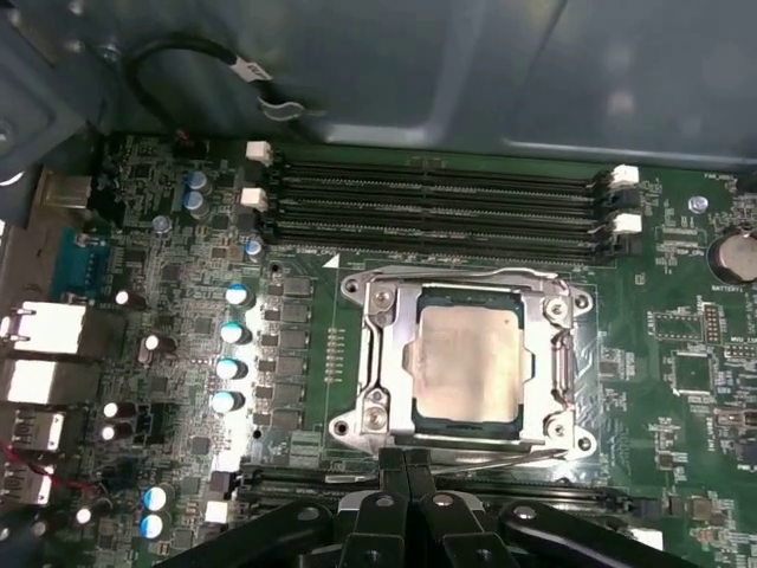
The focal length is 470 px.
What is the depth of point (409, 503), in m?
0.119
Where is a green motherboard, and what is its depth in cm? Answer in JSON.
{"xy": [686, 356], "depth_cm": 18.8}
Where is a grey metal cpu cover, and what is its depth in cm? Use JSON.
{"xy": [393, 343], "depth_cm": 18.1}
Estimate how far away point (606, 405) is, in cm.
18.4
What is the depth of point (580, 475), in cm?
17.8
